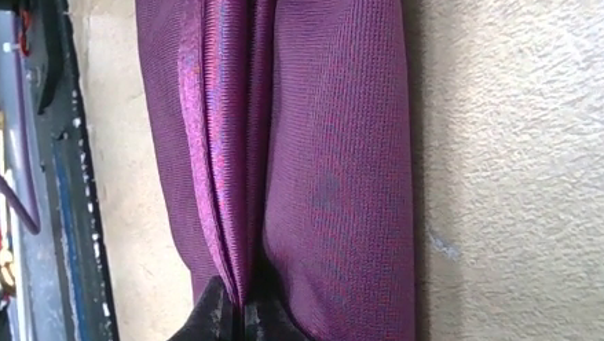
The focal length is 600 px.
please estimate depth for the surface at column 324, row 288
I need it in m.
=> Approximately 0.105 meters.
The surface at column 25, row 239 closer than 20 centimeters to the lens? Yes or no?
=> No.
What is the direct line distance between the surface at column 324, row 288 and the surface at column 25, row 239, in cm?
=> Around 52.9 centimeters, point to point.
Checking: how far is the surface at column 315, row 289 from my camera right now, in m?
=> Around 0.106 meters.
